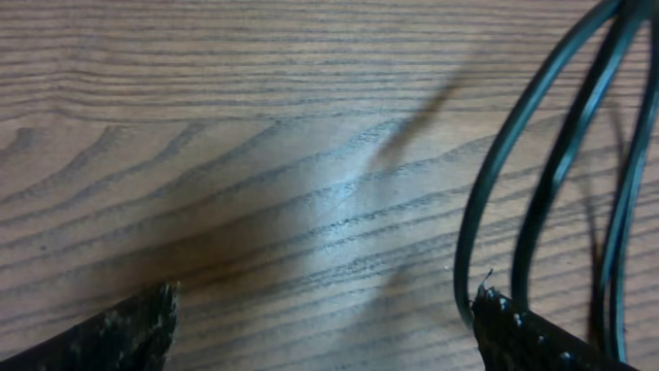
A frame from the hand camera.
Along the camera's viewing axis, the spot at [192, 315] is 125 millimeters out.
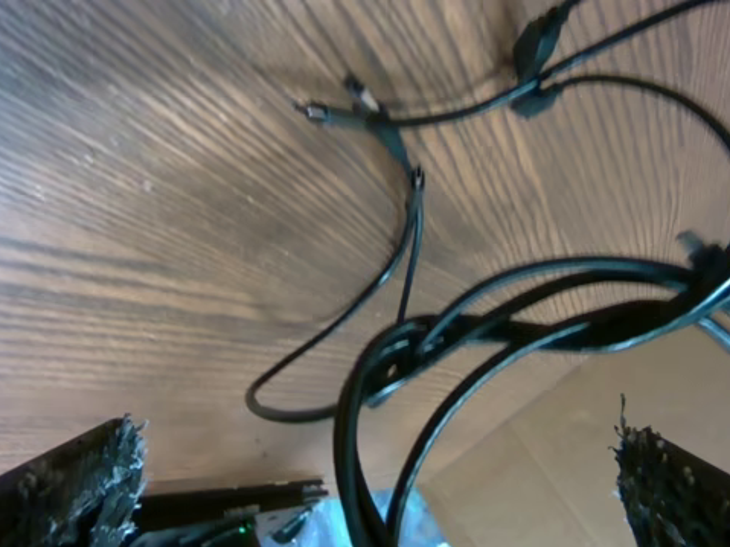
Along the camera's viewing axis, the spot at [233, 389] is 325 millimeters out.
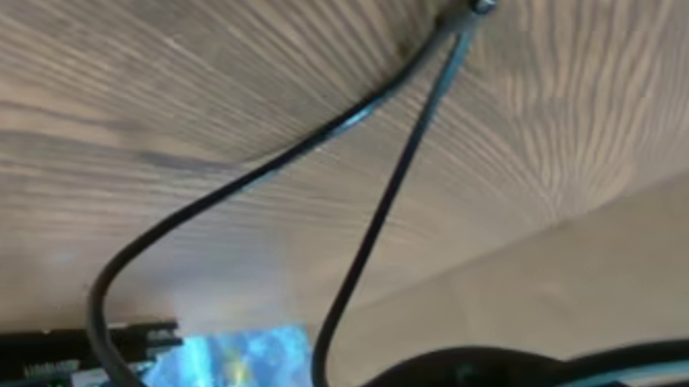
Along the camera's viewing axis, the spot at [168, 121] is 197 millimeters out.
